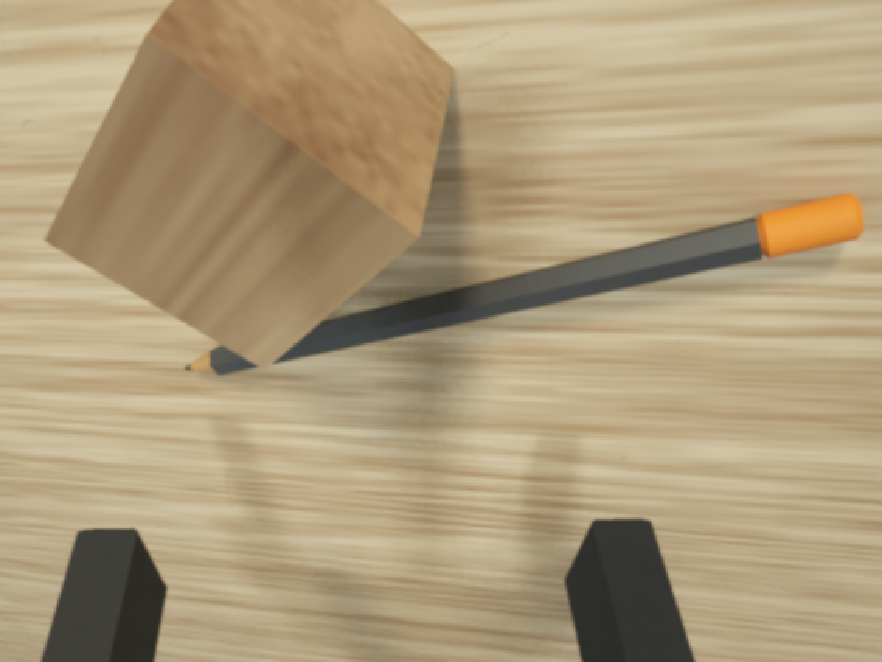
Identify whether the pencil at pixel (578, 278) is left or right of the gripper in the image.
right
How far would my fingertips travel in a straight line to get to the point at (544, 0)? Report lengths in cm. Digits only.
9.3
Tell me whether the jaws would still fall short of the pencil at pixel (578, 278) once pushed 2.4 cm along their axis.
Yes.
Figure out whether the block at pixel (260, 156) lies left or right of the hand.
left
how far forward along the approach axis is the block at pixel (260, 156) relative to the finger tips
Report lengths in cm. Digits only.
1.1
